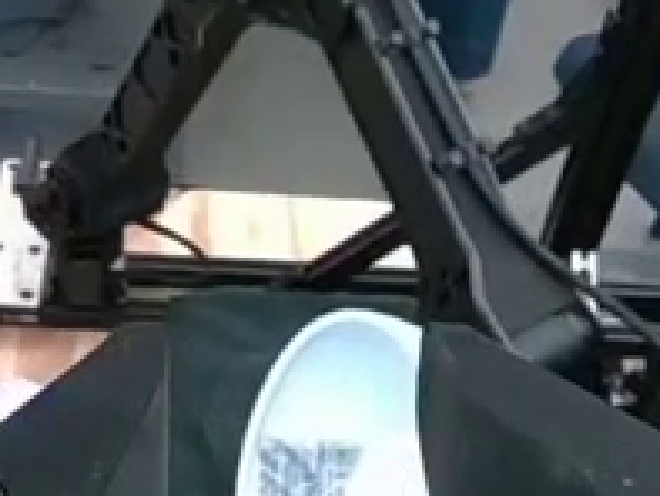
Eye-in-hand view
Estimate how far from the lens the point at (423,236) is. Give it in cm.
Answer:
approximately 51.4 cm
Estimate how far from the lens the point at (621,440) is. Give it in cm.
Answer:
approximately 8.2 cm
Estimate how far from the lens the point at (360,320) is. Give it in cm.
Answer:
approximately 35.4 cm
